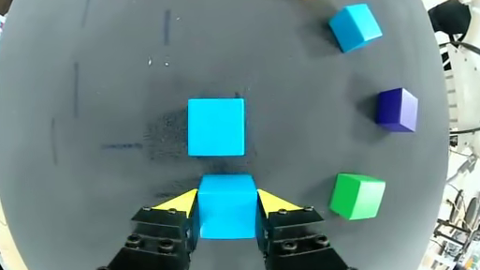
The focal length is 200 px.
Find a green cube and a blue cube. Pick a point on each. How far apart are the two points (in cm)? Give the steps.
Green cube: at (358, 193), depth ≈ 10.6 cm
Blue cube: at (216, 120), depth ≈ 10.3 cm
Gap across the image ≈ 10.9 cm
Depth gap = 10.6 - 10.3 = 0.3 cm
Straight-line distance = √(gap across the image² + depth gap²) = √(10.9² + 0.3²) = 10.9 cm
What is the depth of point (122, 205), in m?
0.127
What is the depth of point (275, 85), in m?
0.136
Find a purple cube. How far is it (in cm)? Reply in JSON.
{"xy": [396, 98], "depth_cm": 11.7}
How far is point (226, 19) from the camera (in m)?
0.136
